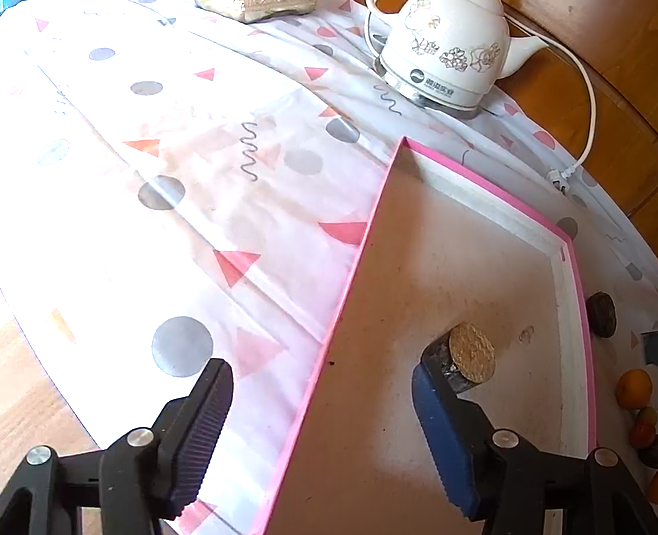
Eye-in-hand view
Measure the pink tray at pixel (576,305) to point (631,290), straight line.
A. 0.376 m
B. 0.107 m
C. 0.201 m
C
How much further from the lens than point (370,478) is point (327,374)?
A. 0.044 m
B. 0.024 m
B
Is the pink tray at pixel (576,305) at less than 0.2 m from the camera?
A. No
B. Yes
A
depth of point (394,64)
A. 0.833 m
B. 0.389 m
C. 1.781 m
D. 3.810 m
B
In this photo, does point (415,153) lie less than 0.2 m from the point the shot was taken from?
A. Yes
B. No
B
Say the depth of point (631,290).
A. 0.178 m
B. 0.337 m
B
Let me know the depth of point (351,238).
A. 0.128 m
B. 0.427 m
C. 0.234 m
C
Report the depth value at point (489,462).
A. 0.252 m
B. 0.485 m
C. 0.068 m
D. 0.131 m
C
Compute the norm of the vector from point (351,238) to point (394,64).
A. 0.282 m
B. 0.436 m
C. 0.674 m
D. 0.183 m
A
